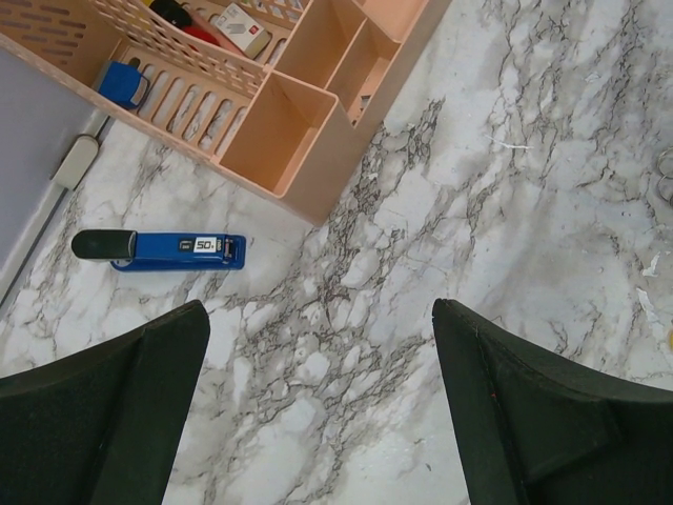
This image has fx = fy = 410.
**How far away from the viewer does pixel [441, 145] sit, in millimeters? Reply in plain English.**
Pixel [441, 145] is at a depth of 353 mm.

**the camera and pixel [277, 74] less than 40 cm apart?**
Yep.

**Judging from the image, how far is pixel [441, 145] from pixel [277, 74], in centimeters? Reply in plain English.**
Measured point to point, pixel [441, 145] and pixel [277, 74] are 14.7 cm apart.

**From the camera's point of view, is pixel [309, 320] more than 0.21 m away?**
Yep.

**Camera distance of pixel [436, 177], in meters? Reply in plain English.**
The depth of pixel [436, 177] is 0.349 m.

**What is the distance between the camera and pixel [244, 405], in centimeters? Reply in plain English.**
From where the picture was taken, pixel [244, 405] is about 36.2 cm away.

